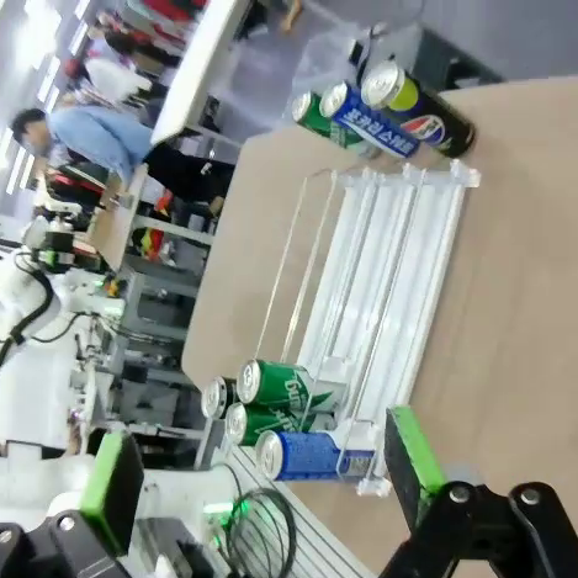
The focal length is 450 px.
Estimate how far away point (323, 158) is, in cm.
74.1
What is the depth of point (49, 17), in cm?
387.0
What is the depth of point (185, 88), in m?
1.86
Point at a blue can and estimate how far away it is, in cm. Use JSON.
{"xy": [287, 455], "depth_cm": 42.5}
